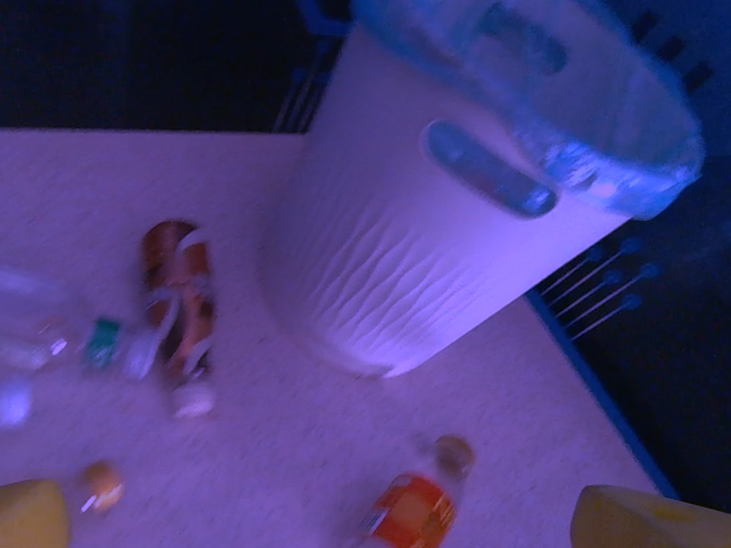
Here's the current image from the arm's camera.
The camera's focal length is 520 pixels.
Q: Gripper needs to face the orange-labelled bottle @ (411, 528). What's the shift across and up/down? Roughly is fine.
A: right: 69 millimetres, then down: 238 millimetres
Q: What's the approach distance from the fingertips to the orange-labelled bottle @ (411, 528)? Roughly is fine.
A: 205 millimetres
